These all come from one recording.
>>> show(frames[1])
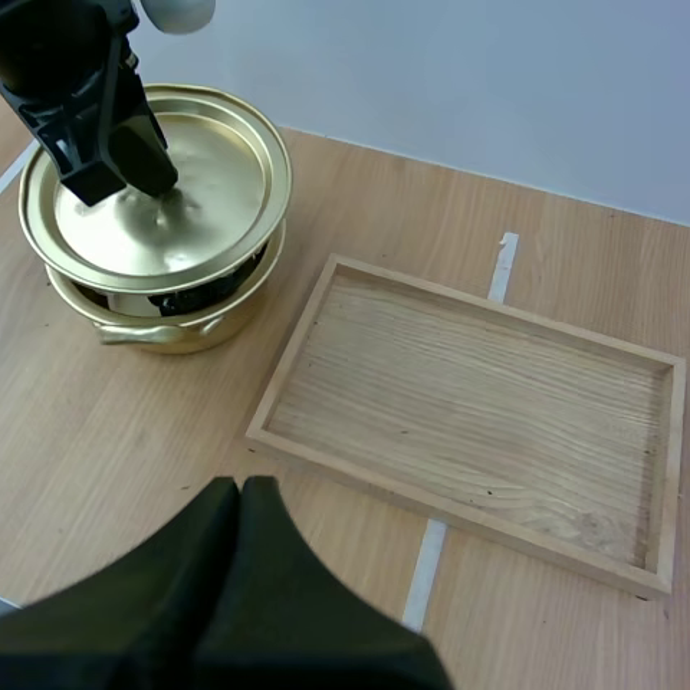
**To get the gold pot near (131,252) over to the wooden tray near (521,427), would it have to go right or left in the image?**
right

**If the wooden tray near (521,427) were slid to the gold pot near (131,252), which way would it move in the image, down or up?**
up

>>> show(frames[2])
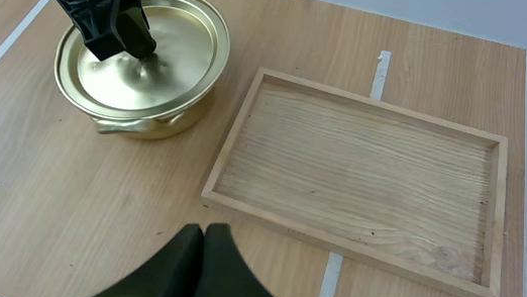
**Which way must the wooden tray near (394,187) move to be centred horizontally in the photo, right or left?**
left

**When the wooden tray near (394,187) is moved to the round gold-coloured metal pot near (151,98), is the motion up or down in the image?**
up

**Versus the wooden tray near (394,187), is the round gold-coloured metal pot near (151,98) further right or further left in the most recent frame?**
left

